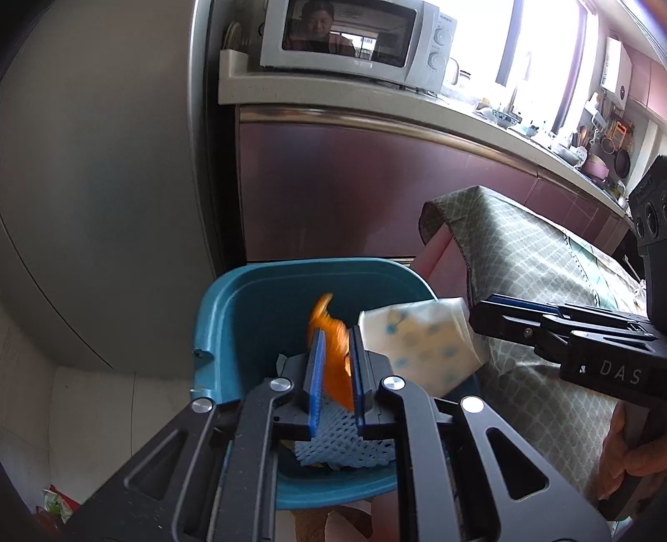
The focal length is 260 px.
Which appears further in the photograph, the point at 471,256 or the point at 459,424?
the point at 471,256

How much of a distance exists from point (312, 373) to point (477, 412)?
5.8 cm

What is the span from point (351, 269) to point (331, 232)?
29.1cm

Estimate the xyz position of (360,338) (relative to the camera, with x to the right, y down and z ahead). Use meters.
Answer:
(0.011, 0.030, 0.111)

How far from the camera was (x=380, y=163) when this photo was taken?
1.380 feet

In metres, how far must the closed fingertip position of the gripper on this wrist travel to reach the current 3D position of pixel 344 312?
0.137

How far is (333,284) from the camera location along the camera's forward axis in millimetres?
242

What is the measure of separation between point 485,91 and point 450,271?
985mm

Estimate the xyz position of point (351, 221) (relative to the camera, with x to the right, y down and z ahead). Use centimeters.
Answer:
(3.0, -9.6, 50.4)

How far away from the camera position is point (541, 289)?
0.173m

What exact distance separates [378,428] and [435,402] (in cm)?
2.3

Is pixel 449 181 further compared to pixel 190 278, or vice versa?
pixel 449 181

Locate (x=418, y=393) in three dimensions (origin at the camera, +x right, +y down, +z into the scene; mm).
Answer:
(26, 40, 73)

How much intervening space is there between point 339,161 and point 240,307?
11.90 inches

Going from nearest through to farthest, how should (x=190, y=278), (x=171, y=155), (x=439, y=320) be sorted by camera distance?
(x=439, y=320) → (x=171, y=155) → (x=190, y=278)

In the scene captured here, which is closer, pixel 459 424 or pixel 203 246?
pixel 459 424

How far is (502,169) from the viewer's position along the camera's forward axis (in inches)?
18.41

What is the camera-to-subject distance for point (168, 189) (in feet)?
0.906

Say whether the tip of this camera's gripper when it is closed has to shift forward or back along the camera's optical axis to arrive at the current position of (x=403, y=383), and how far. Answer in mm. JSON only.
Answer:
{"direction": "back", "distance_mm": 52}

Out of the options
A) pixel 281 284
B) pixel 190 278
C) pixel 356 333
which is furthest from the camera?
pixel 190 278

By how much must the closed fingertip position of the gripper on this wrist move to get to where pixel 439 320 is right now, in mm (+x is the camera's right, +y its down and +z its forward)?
(69, -1, 29)

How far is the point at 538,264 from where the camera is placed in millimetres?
199

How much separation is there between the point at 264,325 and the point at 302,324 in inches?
1.62

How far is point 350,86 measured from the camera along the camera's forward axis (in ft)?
1.023

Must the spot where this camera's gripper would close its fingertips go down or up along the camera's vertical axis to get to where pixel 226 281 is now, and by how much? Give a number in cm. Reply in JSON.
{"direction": "up", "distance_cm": 2.5}

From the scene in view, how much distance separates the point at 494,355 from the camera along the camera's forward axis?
14.8cm

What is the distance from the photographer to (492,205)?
0.885 ft
